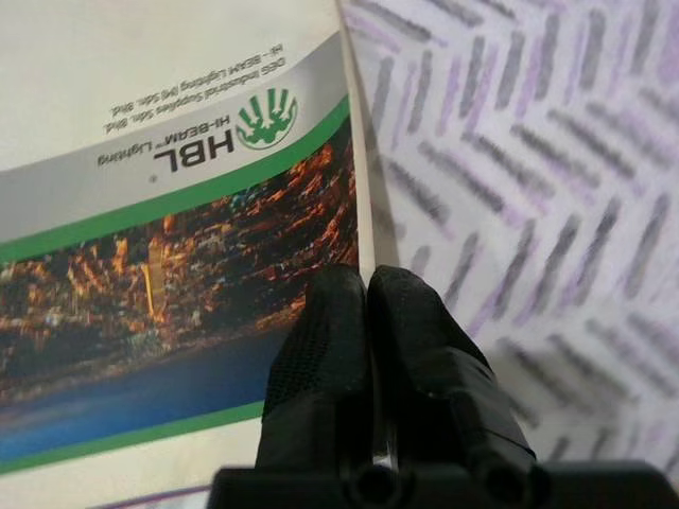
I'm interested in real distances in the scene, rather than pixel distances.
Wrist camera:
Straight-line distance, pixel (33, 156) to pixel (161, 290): 65 mm.
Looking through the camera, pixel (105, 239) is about 136 mm away.
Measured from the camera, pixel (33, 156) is 142 mm away.
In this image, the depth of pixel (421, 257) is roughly 125 mm.
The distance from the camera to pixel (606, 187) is 122 mm.
